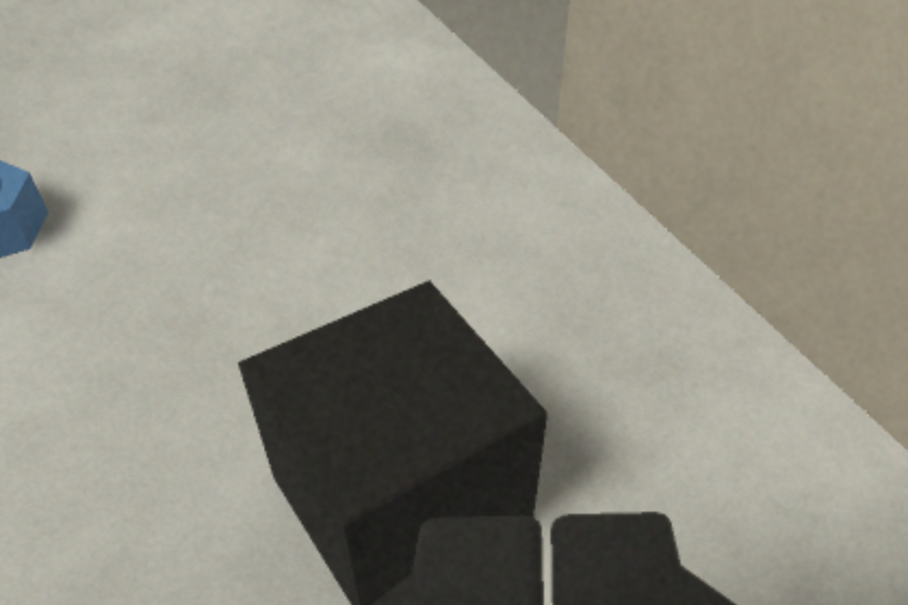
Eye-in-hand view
find the forward offset of the cube from the fingertips along the tool axis
[m] -> 0.058 meters
Camera view: the cube left or right of the gripper? -> left
How far away from the fingertips is the surface at (623, 495), in m? -> 0.104 meters
How far forward, along the gripper's axis, is the surface at (837, 413) from the tips of the jaws, in m? -> 0.111 meters
Does the end effector need a leftward or rightward shift to align with the surface at (837, 413)? -> right
